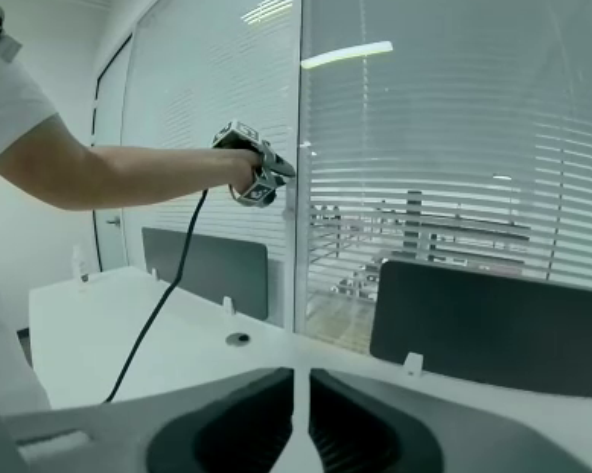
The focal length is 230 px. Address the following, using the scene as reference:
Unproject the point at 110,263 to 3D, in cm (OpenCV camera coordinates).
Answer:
(-146.3, 19.4, 152.4)

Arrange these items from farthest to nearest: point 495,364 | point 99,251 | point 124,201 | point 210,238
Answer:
point 99,251, point 210,238, point 495,364, point 124,201

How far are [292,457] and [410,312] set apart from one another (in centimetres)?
34.2

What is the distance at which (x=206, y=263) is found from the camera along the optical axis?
771mm

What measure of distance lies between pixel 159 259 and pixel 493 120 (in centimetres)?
122.8

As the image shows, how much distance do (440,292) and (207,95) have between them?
0.922m

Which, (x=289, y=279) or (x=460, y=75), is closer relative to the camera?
(x=460, y=75)

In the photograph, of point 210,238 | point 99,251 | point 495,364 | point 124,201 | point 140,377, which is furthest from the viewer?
point 99,251

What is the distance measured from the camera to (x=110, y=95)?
52.32 inches

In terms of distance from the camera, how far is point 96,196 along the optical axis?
25.5 cm

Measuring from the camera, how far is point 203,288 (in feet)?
2.621

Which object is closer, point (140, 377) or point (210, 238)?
point (140, 377)

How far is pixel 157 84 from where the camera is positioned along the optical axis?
0.921 meters

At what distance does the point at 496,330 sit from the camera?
1.093 ft

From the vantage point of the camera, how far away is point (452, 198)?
1.325 ft

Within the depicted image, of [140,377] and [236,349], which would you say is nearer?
[140,377]

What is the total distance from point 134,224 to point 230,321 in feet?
2.963

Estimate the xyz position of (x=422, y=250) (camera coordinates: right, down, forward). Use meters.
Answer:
(0.262, 0.026, 0.441)

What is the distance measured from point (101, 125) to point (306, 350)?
218.3 cm

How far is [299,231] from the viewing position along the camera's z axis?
59.4 centimetres

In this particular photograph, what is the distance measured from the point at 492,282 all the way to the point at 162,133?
1.238 metres

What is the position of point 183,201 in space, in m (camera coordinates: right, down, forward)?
(-0.441, -0.141, 0.852)

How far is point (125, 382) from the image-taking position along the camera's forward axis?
1.228 feet
